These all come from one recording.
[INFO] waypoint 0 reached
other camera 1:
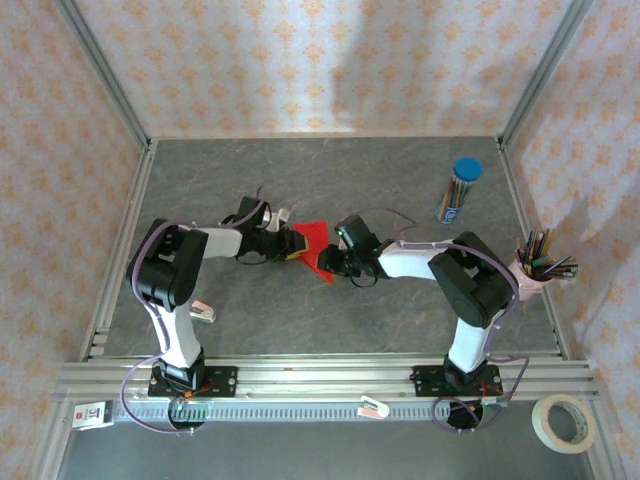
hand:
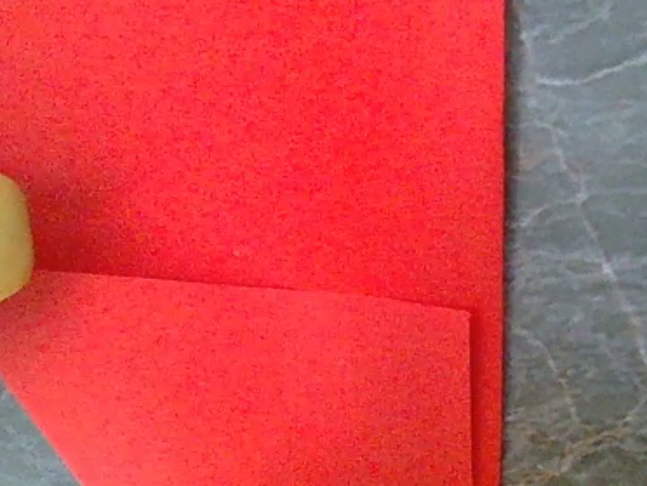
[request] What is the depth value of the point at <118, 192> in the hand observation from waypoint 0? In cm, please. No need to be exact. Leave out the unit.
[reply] 11
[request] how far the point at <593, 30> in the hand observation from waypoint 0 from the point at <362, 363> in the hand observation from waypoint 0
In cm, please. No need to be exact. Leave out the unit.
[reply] 5
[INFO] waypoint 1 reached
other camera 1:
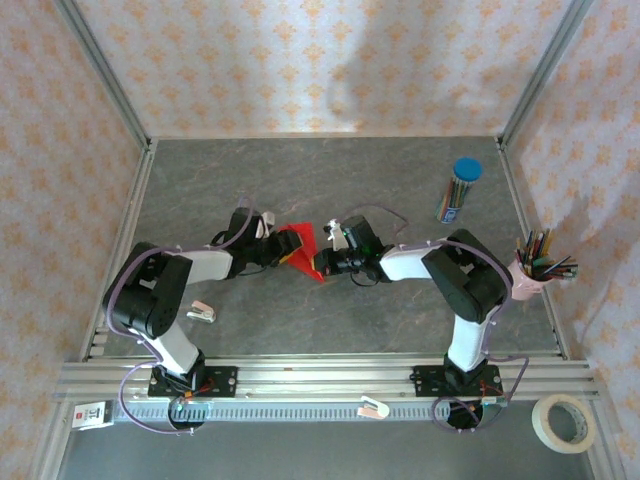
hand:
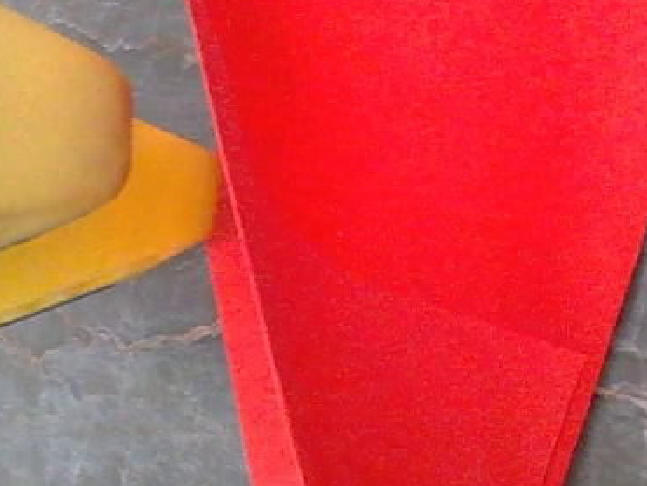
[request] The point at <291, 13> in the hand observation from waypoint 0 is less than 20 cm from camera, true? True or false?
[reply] true
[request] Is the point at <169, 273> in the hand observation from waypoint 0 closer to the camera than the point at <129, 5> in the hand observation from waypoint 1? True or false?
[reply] true
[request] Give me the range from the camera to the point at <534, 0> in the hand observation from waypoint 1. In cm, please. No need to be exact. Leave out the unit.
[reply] 11
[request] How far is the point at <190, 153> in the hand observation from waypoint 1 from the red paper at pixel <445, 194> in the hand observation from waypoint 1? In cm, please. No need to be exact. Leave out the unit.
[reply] 5
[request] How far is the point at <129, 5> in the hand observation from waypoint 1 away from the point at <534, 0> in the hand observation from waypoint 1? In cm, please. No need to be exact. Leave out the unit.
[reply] 13
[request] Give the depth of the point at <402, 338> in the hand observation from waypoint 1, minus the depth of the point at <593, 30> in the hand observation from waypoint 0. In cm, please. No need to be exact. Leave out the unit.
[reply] 3
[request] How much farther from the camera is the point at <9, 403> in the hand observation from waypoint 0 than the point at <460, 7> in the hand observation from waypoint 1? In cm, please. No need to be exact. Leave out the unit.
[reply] 4
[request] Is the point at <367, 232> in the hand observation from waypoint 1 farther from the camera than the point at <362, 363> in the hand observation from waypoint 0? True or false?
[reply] true
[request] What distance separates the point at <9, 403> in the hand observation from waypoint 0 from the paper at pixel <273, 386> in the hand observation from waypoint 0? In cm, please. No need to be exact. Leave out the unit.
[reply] 9
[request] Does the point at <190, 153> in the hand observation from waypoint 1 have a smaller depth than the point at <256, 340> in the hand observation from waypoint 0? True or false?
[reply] false
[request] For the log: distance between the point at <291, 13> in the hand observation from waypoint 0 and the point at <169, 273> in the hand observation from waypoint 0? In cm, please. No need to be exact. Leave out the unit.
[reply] 4
